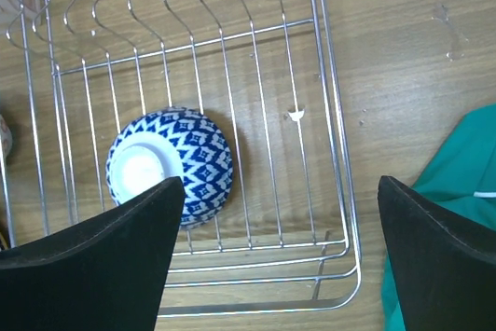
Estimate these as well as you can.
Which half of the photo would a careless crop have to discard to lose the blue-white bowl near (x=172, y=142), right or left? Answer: left
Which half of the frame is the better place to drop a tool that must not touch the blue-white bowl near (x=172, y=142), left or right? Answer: right
